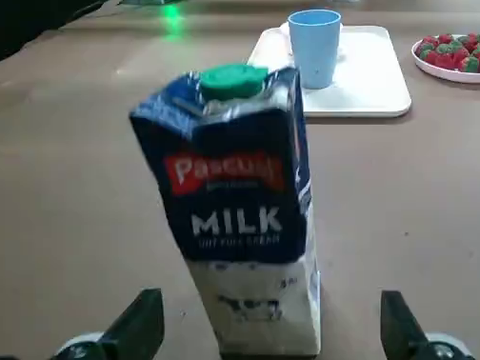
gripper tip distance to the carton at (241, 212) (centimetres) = 4.1
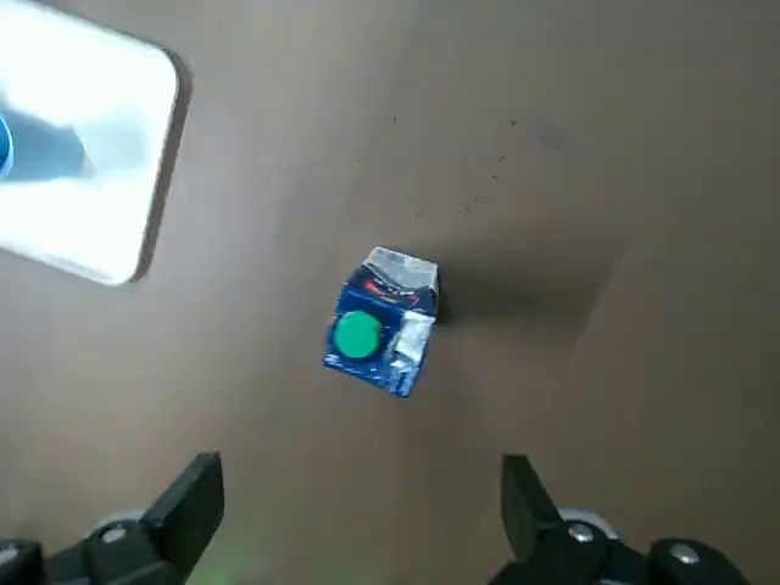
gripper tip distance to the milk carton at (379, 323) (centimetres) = 19.0
